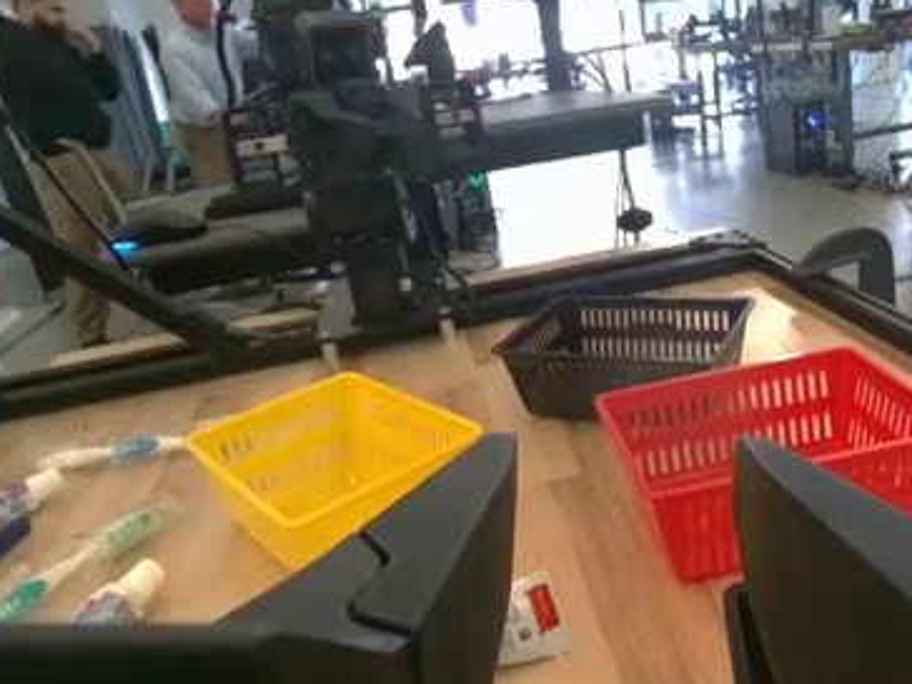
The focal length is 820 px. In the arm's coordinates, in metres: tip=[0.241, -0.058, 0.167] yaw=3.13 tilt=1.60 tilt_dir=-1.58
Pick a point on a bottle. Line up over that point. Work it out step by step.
Bottle: at (146, 575)
Spot straight below the gripper: below the picture
Offset right in the picture ~ -0.252 m
Offset up in the picture ~ 0.251 m
Picture right, in the arm's axes = (cos(yaw), sin(yaw)) = (cos(3.13), sin(3.13)) = (-1.000, 0.012)
Picture up, in the arm's axes = (-sin(yaw), cos(yaw)) = (-0.012, -1.000)
Move = offset right * picture right + offset up * picture up = -0.252 * (-1.000, 0.012) + 0.251 * (-0.012, -1.000) = (0.249, -0.254) m
Target = tip + move = (0.241, -0.058) + (0.249, -0.254) = (0.490, -0.312) m
Length of the move = sqrt(0.249**2 + (-0.254)**2) = 0.356 m
Already lined up (within 0.02 m)? 0.356 >= 0.02, so no
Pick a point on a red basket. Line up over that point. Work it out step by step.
Red basket: at (825, 404)
Spot straight below the gripper: below the picture
Offset right in the picture ~ 0.115 m
Offset up in the picture ~ 0.326 m
Picture right, in the arm's axes = (cos(yaw), sin(yaw)) = (cos(3.13), sin(3.13)) = (-1.000, 0.012)
Picture up, in the arm's axes = (-sin(yaw), cos(yaw)) = (-0.012, -1.000)
Move = offset right * picture right + offset up * picture up = 0.115 * (-1.000, 0.012) + 0.326 * (-0.012, -1.000) = (-0.119, -0.325) m
Target = tip + move = (0.241, -0.058) + (-0.119, -0.325) = (0.122, -0.383) m
Length of the move = sqrt((-0.119)**2 + (-0.325)**2) = 0.346 m
Already lined up (within 0.02 m)? 0.346 >= 0.02, so no
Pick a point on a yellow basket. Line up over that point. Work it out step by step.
Yellow basket: at (324, 454)
Spot straight below the gripper: below the picture
Offset right in the picture ~ -0.190 m
Offset up in the picture ~ 0.365 m
Picture right, in the arm's axes = (cos(yaw), sin(yaw)) = (cos(3.13), sin(3.13)) = (-1.000, 0.012)
Picture up, in the arm's axes = (-sin(yaw), cos(yaw)) = (-0.012, -1.000)
Move = offset right * picture right + offset up * picture up = -0.190 * (-1.000, 0.012) + 0.365 * (-0.012, -1.000) = (0.186, -0.367) m
Target = tip + move = (0.241, -0.058) + (0.186, -0.367) = (0.427, -0.425) m
Length of the move = sqrt(0.186**2 + (-0.367)**2) = 0.411 m
Already lined up (within 0.02 m)? 0.411 >= 0.02, so no
